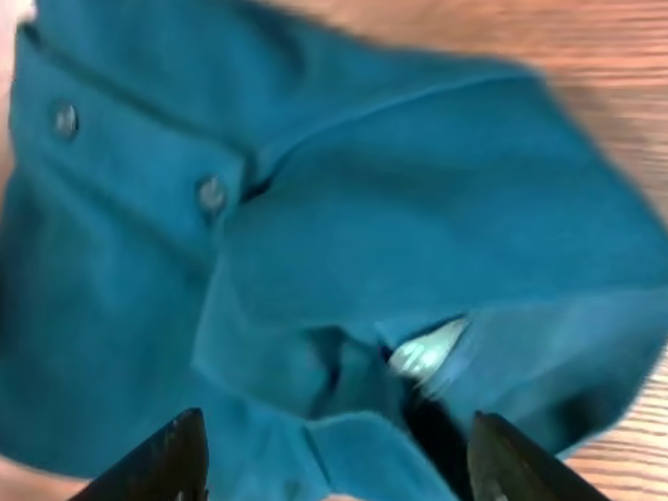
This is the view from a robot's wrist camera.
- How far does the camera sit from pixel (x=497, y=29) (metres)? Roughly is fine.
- 0.18 m
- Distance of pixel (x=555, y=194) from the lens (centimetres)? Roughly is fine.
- 15 cm
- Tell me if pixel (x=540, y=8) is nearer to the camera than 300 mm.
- Yes
